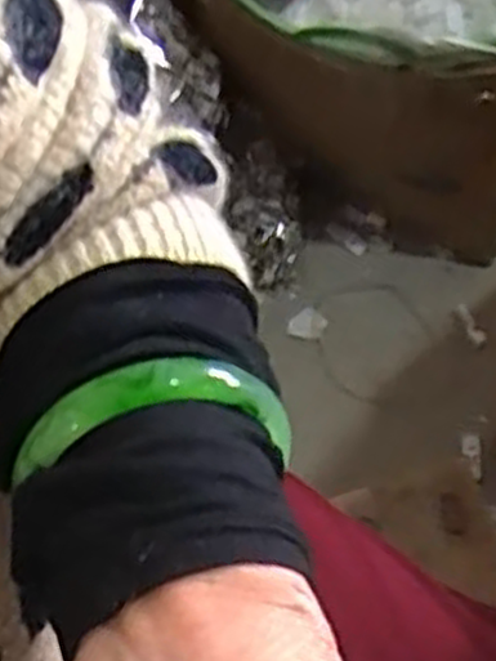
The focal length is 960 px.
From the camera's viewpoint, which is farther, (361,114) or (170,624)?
(361,114)

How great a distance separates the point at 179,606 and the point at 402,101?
800 millimetres

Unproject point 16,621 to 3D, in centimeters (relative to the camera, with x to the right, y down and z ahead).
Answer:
(-6.9, 8.7, 28.9)

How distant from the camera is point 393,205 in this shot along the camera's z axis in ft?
3.691

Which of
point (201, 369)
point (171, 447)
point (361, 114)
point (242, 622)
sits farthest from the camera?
point (361, 114)

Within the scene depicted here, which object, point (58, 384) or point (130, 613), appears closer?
point (130, 613)

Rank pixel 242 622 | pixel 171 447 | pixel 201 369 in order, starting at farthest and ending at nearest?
1. pixel 201 369
2. pixel 171 447
3. pixel 242 622

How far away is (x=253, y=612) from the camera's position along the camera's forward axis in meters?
0.194

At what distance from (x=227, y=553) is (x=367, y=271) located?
0.996 metres

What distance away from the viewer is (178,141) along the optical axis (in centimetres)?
31.9

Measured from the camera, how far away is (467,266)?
45.32 inches

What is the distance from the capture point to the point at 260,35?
3.180 ft

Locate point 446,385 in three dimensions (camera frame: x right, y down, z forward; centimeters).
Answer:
(23.1, 6.4, 110.3)

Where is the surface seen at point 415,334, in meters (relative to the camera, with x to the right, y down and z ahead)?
(0.200, 0.005, 1.142)

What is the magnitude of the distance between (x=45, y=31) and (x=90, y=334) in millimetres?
78

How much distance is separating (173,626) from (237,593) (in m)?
0.015

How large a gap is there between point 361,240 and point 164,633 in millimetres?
1035

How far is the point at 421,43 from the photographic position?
0.886 metres

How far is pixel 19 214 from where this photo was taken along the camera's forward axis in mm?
272

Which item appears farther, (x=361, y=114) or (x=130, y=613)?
(x=361, y=114)

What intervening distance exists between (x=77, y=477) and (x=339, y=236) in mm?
990

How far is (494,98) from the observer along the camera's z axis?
3.041 ft

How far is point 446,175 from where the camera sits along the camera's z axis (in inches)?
39.95
